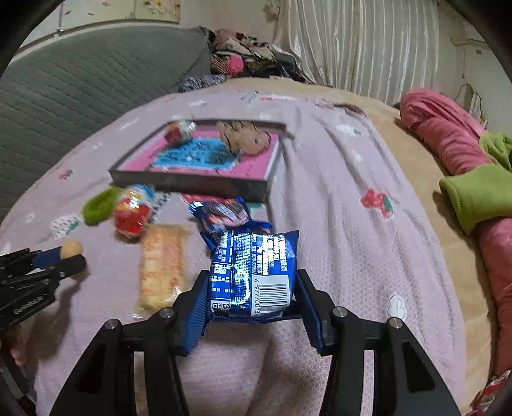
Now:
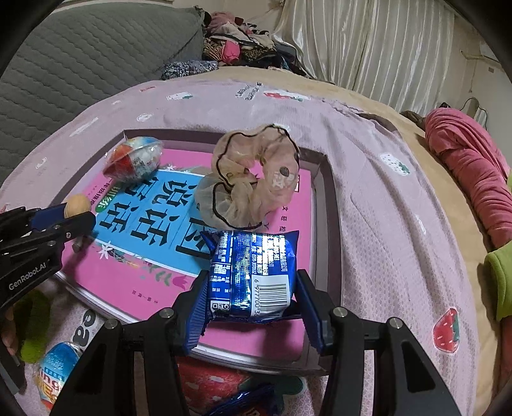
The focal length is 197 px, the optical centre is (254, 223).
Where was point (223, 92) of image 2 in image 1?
[229, 99]
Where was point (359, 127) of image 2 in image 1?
[327, 112]
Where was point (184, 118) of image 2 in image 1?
[204, 115]
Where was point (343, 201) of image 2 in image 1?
[294, 143]
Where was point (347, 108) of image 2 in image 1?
[324, 102]
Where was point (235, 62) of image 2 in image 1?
[240, 74]
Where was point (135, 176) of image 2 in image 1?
[181, 139]
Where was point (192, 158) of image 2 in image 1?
[211, 133]
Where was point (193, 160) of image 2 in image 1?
[212, 134]
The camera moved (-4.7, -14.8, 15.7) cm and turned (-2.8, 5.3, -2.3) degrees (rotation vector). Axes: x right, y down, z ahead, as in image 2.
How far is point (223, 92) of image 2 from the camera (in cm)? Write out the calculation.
In image 1: (229, 99)
Lens distortion: too large to triangulate
Depth by eye ~ 44.3 cm
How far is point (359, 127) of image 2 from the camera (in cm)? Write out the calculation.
In image 1: (327, 112)
Lens distortion: too large to triangulate
Depth by eye ~ 38.2 cm
